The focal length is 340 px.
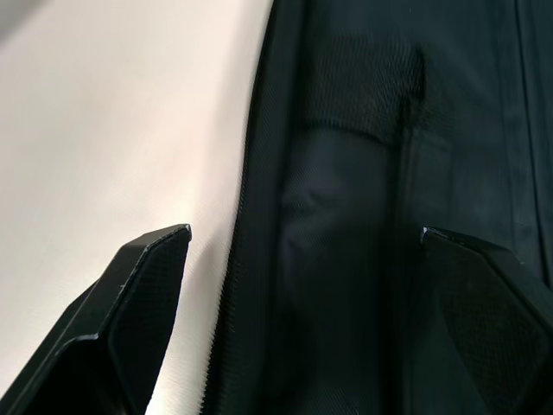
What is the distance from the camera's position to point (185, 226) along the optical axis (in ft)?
0.32

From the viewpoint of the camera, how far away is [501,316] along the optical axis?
6.6cm

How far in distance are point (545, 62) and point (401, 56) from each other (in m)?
0.07

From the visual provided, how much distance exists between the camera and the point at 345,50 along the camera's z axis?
0.13 metres

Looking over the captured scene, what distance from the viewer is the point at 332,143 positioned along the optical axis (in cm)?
11.8

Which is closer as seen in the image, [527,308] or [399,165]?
[527,308]

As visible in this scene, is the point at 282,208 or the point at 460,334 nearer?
the point at 460,334

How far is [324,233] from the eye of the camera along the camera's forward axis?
0.352 ft

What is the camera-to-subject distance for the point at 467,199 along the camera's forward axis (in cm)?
11.8

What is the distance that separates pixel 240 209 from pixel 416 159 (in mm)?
65

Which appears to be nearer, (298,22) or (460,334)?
(460,334)

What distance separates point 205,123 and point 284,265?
6.6cm

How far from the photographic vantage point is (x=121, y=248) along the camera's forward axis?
0.248ft

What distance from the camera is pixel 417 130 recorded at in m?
0.12

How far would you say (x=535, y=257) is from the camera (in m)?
0.11

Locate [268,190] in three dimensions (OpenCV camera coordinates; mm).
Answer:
(-3, -6, 114)

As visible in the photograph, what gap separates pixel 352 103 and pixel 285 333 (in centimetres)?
8.2

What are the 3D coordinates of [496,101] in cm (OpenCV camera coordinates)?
(8.9, -4.3, 13.4)

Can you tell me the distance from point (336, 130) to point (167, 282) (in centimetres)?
7.7

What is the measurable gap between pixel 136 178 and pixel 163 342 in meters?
0.07

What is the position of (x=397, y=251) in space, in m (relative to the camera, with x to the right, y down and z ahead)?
(0.039, 0.014, 0.107)
